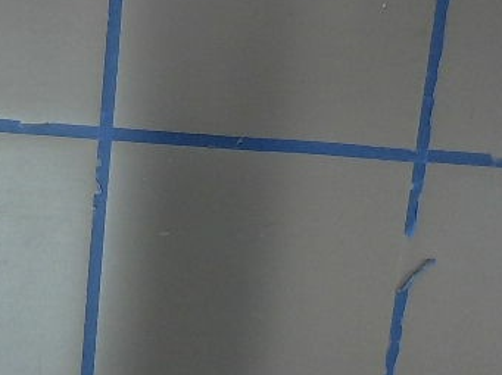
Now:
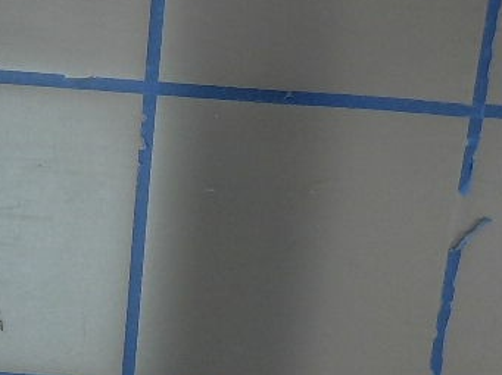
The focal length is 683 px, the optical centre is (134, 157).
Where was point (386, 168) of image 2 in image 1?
[334, 211]
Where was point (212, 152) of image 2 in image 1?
[166, 196]
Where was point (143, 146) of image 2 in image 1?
[98, 190]
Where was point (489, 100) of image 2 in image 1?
[432, 146]
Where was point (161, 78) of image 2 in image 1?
[115, 124]
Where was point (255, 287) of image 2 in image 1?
[209, 328]
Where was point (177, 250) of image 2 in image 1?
[132, 293]
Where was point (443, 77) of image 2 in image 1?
[388, 123]
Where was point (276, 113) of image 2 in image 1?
[227, 158]
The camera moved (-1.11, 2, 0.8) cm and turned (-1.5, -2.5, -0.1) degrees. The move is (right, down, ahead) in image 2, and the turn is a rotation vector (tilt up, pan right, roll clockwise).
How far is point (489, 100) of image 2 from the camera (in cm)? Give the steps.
Match in image 1: (432, 146)
Lens distortion: small
Corrected for the turn = (432, 146) rotated by (1.5, 2.5, 0.1) degrees = (468, 128)
Shift in y = 128 − 100 = 28 px
Pixels from centre = 128 − 157 = -29 px
Depth = (focal length × move down − pixels from centre × move ahead) / shift = (683 × 2 − (-29) × 0.8) / 28 = (1366 − (-23.2)) / 28 = 1389.2 / 28 = 49.6 cm
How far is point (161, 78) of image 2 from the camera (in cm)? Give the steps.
Match in image 1: (115, 124)
Lens distortion: small
Corrected for the turn = (115, 124) rotated by (1.5, 2.5, 0.1) degrees = (145, 106)
Shift in y = 106 − 78 = 28 px
Pixels from centre = 106 − 157 = -51 px
Depth = (focal length × move down − pixels from centre × move ahead) / shift = (683 × 2 − (-51) × 0.8) / 28 = (1366 − (-40.8)) / 28 = 1406.8 / 28 = 50.2 cm
